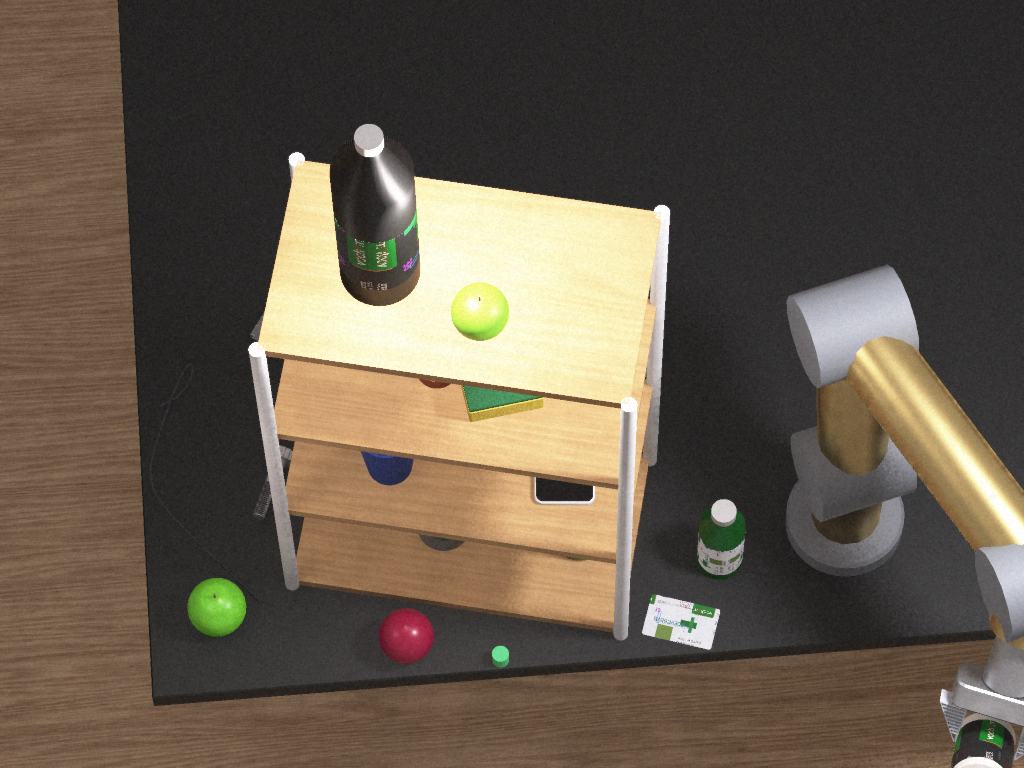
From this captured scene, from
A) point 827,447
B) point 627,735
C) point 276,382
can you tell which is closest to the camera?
point 827,447

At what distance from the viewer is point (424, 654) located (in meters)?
5.190

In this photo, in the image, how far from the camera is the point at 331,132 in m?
5.522

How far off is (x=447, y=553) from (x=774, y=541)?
1.315ft

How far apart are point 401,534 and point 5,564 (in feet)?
2.939

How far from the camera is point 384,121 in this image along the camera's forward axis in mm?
5528

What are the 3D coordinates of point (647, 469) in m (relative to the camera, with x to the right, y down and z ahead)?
(0.167, 0.105, 5.310)

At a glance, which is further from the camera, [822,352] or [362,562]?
[362,562]

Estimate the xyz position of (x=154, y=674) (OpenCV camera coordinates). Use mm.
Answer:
(-432, 351, 5221)

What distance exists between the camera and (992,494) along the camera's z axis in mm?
4781

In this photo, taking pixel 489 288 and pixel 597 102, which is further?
pixel 597 102

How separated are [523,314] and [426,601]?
2.261 ft

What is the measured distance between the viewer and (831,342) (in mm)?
4829

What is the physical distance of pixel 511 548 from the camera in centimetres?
526.9

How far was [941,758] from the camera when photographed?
19.161 ft

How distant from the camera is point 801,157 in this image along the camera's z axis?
216.57 inches

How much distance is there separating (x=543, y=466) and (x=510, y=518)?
0.229 meters
